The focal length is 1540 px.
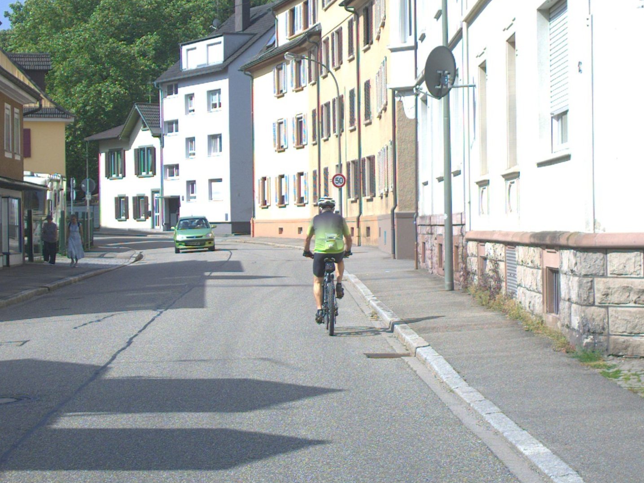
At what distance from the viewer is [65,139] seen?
70.4m

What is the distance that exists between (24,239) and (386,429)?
35236mm

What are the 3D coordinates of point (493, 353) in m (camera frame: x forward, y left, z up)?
(15.84, -1.77, -1.14)

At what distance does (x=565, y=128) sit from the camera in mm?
17916

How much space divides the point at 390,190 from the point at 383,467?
48006 millimetres

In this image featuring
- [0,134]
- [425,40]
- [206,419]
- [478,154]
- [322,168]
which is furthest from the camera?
[322,168]

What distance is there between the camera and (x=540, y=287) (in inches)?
735

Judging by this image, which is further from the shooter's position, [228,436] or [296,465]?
[228,436]

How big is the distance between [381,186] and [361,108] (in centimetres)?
522

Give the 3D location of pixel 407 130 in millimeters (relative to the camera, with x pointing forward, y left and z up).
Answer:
(47843, -2659, 3416)

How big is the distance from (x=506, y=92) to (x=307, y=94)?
54.7 meters

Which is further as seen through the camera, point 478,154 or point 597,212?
point 478,154

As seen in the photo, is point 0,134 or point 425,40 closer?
point 425,40

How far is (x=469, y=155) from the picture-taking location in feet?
93.4

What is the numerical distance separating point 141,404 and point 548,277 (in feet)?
22.7

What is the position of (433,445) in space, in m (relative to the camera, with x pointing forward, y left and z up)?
(10.32, -0.74, -1.36)

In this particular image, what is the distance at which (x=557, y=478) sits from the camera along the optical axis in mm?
8960

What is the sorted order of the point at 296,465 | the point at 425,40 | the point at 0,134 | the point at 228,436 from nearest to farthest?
the point at 296,465 < the point at 228,436 < the point at 425,40 < the point at 0,134

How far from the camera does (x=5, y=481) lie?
8.77 metres

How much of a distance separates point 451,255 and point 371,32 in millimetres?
29904

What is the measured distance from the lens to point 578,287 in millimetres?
15871

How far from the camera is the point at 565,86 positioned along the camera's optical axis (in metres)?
17.9

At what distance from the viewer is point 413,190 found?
45.5 metres
